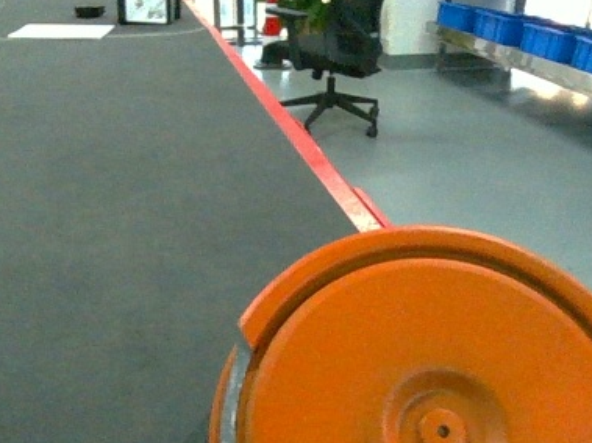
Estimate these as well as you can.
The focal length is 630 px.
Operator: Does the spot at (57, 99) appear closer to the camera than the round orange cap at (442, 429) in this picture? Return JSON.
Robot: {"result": false}
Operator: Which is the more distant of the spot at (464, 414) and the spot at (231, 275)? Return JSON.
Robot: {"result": "spot at (231, 275)"}
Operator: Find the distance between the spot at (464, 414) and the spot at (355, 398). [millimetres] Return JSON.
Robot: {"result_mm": 12}
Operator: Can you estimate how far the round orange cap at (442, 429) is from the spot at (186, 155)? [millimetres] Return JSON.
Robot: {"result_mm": 799}
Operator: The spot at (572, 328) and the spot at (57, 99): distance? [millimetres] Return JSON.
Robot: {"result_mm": 1082}
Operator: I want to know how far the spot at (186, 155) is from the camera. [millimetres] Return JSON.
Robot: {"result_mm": 840}
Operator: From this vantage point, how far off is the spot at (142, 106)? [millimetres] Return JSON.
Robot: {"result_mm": 1019}
